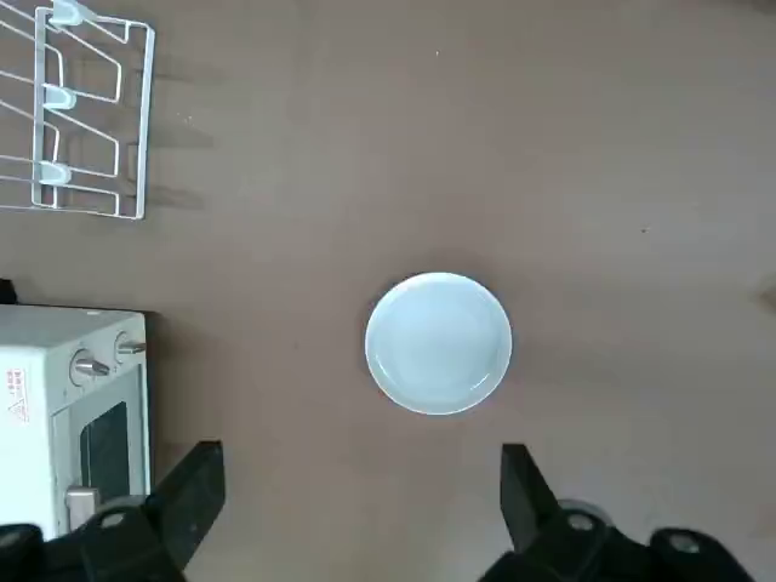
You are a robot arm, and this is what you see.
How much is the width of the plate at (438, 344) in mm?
185 millimeters.
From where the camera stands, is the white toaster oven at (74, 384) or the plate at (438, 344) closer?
The white toaster oven.
